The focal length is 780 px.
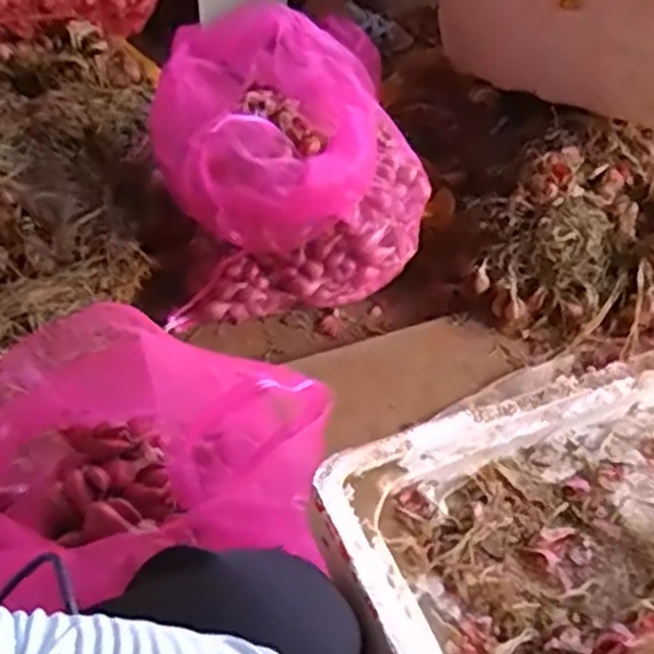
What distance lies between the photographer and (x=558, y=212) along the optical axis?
3.625 feet

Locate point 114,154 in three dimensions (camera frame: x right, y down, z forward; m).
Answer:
(-0.315, -0.256, 1.182)

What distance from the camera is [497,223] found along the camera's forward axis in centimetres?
111.8

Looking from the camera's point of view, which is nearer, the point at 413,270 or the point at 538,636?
the point at 538,636

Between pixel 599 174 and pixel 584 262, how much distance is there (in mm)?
238

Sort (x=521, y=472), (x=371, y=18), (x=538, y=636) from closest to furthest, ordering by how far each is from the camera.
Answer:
(x=538, y=636) → (x=521, y=472) → (x=371, y=18)

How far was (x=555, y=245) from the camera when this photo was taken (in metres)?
1.098

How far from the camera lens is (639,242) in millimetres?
1184

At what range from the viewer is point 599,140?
1304mm

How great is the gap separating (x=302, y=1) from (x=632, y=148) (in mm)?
744

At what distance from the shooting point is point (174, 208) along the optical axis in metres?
1.178

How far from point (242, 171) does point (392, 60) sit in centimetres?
73.8

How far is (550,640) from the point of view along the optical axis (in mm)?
432

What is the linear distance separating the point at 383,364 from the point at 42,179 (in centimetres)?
54.8

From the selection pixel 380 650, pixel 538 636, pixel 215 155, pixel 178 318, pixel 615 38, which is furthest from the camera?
pixel 615 38

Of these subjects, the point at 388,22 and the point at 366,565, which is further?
the point at 388,22

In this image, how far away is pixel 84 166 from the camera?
1181mm

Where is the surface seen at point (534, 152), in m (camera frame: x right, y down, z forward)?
(0.337, -0.282, 1.267)

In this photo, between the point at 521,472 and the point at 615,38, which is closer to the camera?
the point at 521,472

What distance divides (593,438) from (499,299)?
582 millimetres

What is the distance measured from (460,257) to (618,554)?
71.9cm

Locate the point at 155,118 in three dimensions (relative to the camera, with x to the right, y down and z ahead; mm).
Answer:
(-236, -289, 1099)

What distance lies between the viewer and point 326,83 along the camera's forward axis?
1.049m
